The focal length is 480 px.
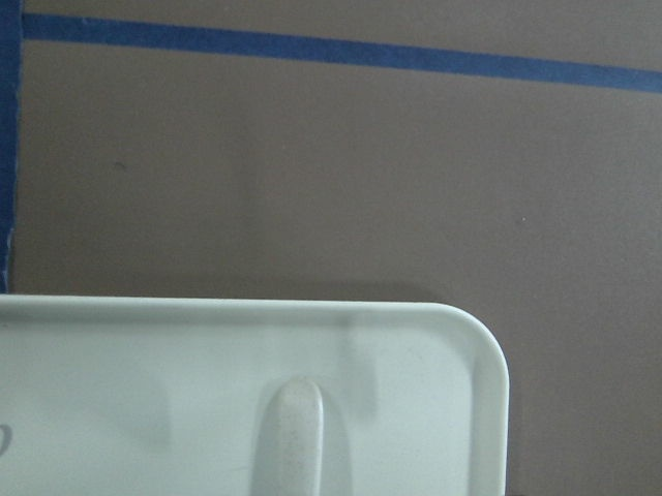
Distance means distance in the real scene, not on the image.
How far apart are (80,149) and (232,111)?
0.058 m

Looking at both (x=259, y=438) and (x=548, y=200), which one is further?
(x=548, y=200)

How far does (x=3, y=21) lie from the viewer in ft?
0.579

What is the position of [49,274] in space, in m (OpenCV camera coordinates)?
(-0.104, 0.009, 0.177)

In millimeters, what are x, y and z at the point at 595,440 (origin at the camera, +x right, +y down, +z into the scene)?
(117, 84, 212)

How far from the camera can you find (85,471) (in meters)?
0.175

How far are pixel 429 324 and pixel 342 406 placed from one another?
48 millimetres

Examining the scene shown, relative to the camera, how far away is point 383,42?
0.656ft

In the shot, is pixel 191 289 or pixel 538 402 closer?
pixel 191 289

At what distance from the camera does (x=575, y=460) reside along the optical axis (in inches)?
8.28

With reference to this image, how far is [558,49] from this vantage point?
213 millimetres

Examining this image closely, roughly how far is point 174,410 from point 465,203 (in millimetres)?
143

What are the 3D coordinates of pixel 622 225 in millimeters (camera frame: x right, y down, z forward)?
(131, -11, 217)

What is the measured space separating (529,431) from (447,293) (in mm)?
70

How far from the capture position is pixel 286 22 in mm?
194

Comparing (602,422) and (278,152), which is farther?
(602,422)

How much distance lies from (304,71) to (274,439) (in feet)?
0.480

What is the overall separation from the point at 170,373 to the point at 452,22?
18.4 centimetres

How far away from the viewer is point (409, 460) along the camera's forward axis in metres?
0.195

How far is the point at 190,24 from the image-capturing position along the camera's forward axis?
18.7cm

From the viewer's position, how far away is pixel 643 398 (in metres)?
0.216
